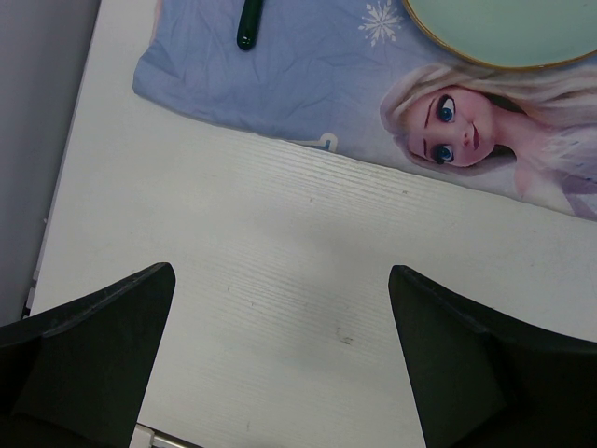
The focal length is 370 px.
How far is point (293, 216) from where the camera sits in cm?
30.2

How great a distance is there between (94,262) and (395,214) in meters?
0.268

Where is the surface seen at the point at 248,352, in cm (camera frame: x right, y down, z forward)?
(-4.0, 10.6, 31.5)

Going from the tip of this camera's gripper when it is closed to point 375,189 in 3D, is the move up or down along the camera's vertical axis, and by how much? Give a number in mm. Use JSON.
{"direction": "up", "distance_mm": 49}

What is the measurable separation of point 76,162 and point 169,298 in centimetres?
24.7

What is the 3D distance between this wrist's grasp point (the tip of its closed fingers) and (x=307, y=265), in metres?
0.155

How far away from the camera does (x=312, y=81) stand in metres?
0.288

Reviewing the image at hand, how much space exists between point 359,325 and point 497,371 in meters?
0.236

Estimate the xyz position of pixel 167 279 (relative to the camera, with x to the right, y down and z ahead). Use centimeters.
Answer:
(-5.0, 2.0, 14.4)

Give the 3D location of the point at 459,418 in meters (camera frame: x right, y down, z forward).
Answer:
(0.040, 0.046, 0.087)

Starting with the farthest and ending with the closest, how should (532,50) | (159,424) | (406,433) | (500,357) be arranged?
(159,424)
(406,433)
(532,50)
(500,357)

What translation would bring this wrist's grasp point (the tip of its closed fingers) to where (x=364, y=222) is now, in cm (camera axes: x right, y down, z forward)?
(6.2, -2.3, 14.6)

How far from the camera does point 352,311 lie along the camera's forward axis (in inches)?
11.86

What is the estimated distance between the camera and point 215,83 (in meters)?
0.298

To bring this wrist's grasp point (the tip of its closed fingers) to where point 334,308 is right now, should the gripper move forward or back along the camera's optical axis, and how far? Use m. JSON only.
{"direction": "forward", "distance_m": 0.153}

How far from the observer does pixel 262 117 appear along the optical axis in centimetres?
29.3

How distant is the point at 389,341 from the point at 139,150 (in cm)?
26.7

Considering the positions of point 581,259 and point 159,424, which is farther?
point 159,424

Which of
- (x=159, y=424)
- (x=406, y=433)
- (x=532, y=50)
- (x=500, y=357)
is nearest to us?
(x=500, y=357)

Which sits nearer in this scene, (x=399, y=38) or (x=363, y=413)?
(x=399, y=38)

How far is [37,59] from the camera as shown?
318 millimetres

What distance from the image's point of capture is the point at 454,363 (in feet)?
0.294

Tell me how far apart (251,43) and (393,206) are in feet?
0.568

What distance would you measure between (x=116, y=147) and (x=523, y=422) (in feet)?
1.112

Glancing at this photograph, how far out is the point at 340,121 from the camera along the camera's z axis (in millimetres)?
285

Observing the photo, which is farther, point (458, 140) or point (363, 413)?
point (363, 413)

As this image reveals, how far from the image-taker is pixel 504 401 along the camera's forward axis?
0.225ft
